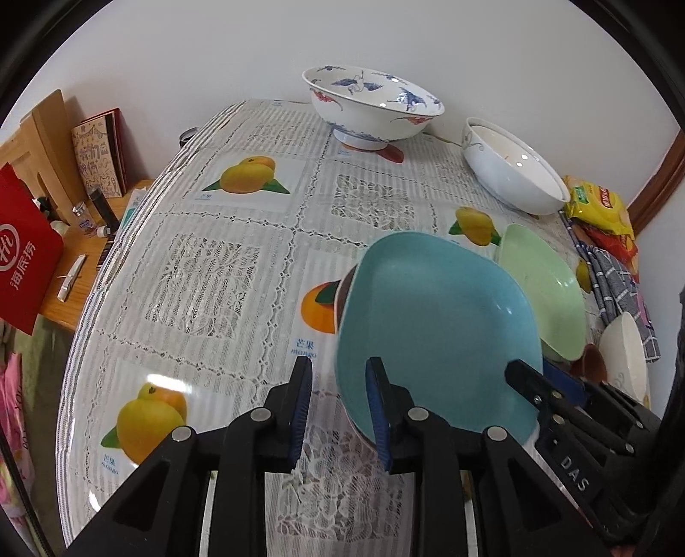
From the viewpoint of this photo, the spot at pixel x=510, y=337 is 15.8 centimeters away.
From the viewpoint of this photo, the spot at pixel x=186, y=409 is 13.6 centimeters away.
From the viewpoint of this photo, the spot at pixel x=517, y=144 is 32.3 centimeters away.
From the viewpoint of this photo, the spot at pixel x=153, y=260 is 17.7 centimeters away.
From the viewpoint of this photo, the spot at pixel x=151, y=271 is 17.2 centimeters away.
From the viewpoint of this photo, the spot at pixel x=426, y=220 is 24.3 centimeters away.
